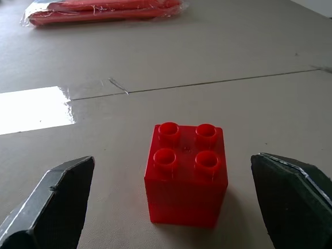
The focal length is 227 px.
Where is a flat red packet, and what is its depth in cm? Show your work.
Location: (105, 9)
Endpoints: (23, 13), (177, 13)
Span in pixels = 177 − 23 = 154 px
True span ≈ 21.1 cm
Depth = focal length × true span / span in pixels = 227 × 21.1 / 154 = 31.1 cm
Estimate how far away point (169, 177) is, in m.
0.09
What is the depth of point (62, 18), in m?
0.30
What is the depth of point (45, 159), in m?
0.15
